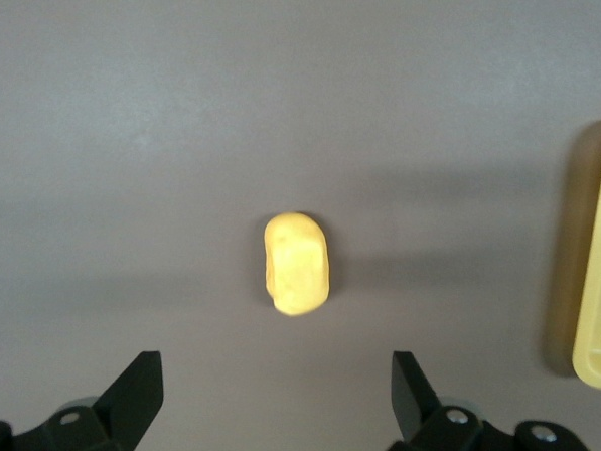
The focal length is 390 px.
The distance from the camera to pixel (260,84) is 14in.
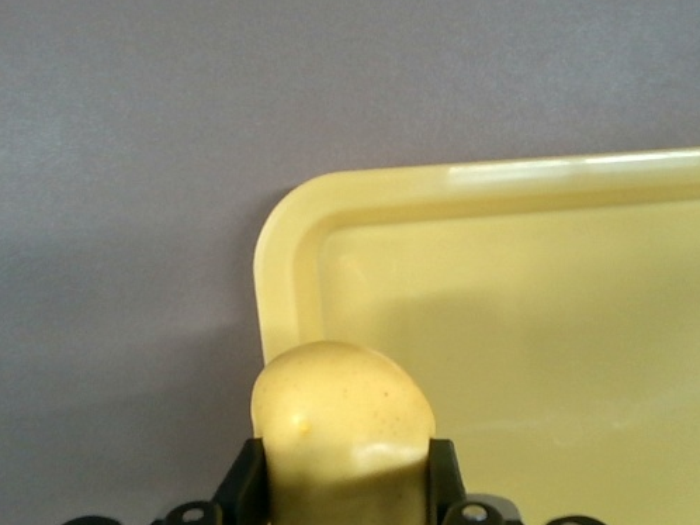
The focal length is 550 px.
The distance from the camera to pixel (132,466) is 10in.
